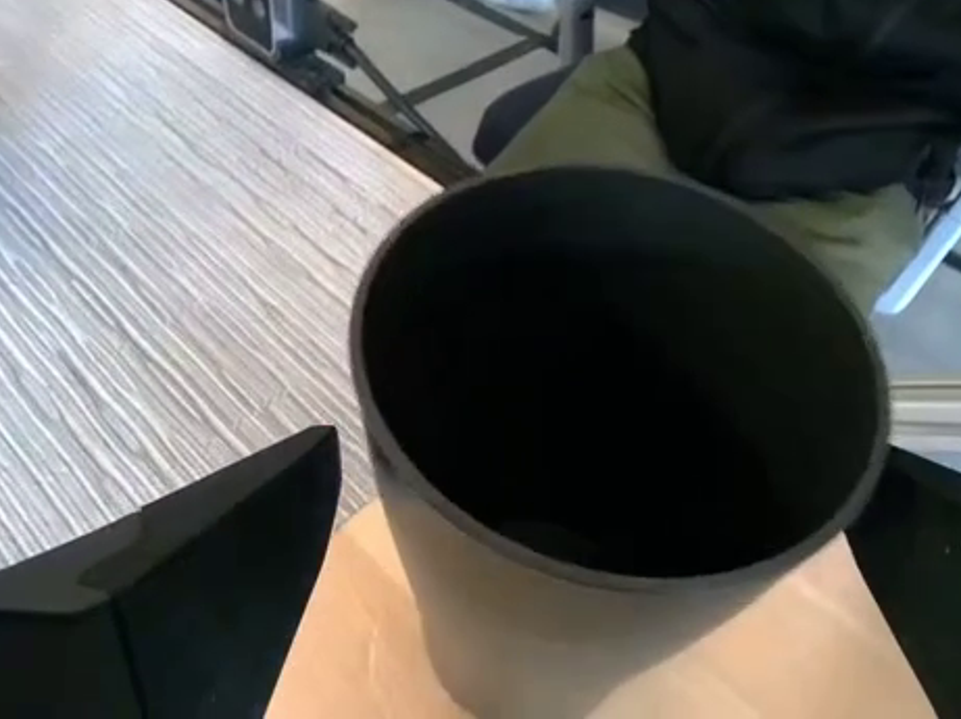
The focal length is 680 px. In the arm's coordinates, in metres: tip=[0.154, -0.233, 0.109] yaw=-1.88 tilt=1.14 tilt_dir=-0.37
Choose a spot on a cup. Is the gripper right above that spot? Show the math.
Cup: pixel (620, 428)
Going straight down, the gripper lands at: (527, 699)
Gap right in the image: about 0.009 m
Gap up in the image: about 0.026 m
Image right, in the arm's axes = (cos(yaw), sin(yaw)) = (cos(-1.88), sin(-1.88)) = (-0.304, -0.953)
Image up, in the arm's axes = (-sin(yaw), cos(yaw)) = (0.953, -0.304)
Move = gap right * image right + gap up * image up = 0.009 * (-0.304, -0.953) + 0.026 * (0.953, -0.304) = (0.022, -0.016) m
New position = tip + move = (0.154, -0.233) + (0.022, -0.016) = (0.176, -0.249) m
Length of the move = sqrt(0.022^2 + (-0.016)^2) = 0.027 m
Lined up (within 0.02 m)? 0.027 >= 0.02, so no
